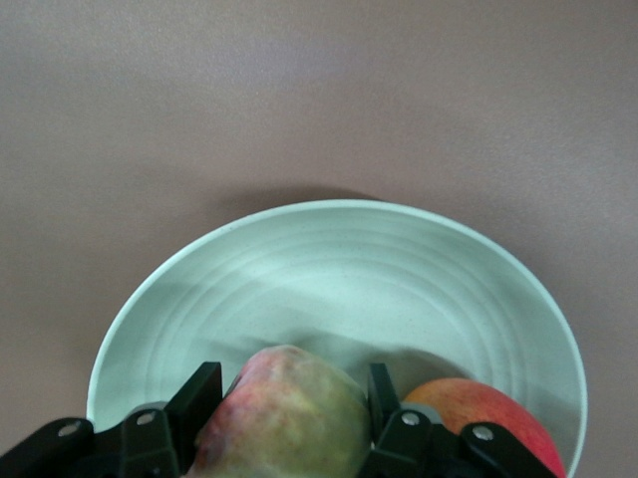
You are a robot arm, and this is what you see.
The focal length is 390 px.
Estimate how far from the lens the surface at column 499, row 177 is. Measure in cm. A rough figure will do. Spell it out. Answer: Seventeen centimetres
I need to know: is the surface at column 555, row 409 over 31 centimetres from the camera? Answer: Nope
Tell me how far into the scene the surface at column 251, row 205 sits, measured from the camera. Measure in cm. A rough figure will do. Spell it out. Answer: Eighteen centimetres
